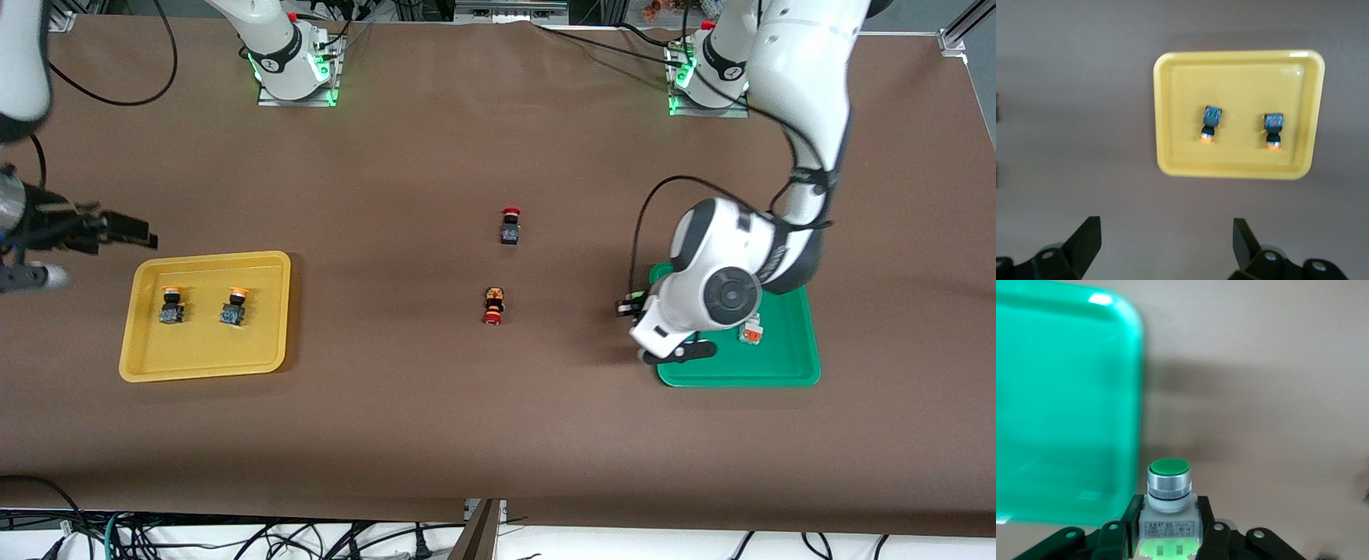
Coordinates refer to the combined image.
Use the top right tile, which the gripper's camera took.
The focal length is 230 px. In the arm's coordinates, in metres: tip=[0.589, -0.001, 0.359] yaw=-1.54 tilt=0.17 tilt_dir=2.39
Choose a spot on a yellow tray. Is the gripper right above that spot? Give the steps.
Yellow tray: pixel (1238, 171)
Spot straight below the gripper: (1196, 129)
Gap right in the picture ≈ 0.093 m
Gap up in the picture ≈ -0.089 m
Picture right, in the arm's axes = (cos(yaw), sin(yaw)) = (cos(-1.54), sin(-1.54)) = (0.031, -1.000)
Picture up, in the arm's axes = (-sin(yaw), cos(yaw)) = (1.000, 0.031)
Move = gap right × picture right + gap up × picture up = 0.093 × (0.031, -1.000) + (-0.089) × (1.000, 0.031) = (-0.086, -0.096) m
New position = tip + move = (0.589, -0.001) + (-0.086, -0.096) = (0.503, -0.097) m
Length of the move = √((-0.086)² + (-0.096)²) = 0.129 m
Lined up (within 0.02 m)? 0.129 ≥ 0.02, so no
